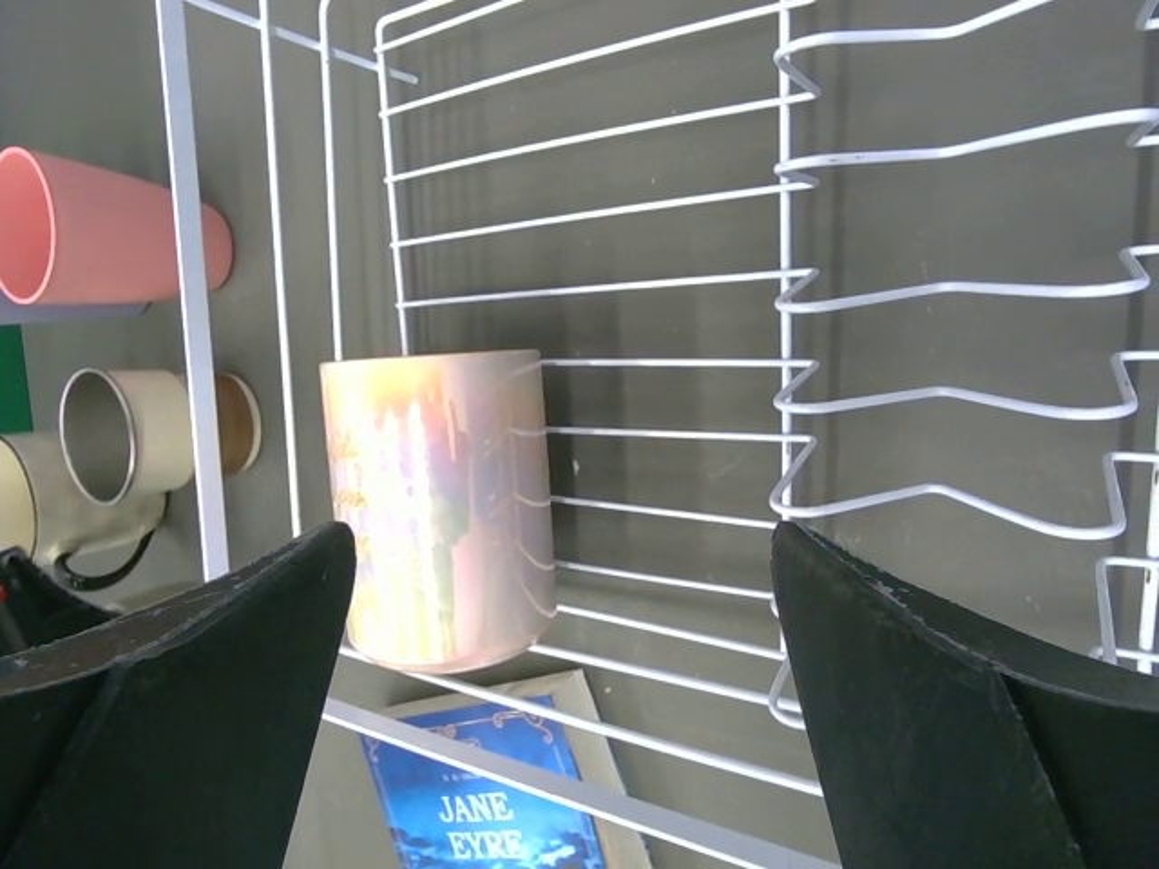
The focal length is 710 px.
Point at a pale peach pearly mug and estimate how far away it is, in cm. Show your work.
Location: (437, 439)
Edges: (429, 355), (457, 671)
Size in pixels = √((457 − 429)² + (671 − 355)²) = 317 px
Actual size ≈ 11.2 cm
Depth = focal length × actual size ÷ size in pixels = 710 × 11.2 ÷ 317 = 25.1 cm
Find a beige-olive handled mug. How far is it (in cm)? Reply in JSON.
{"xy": [102, 411], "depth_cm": 41.3}
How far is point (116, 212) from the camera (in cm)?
37.5
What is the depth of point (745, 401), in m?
0.28
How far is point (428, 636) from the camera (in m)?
0.25
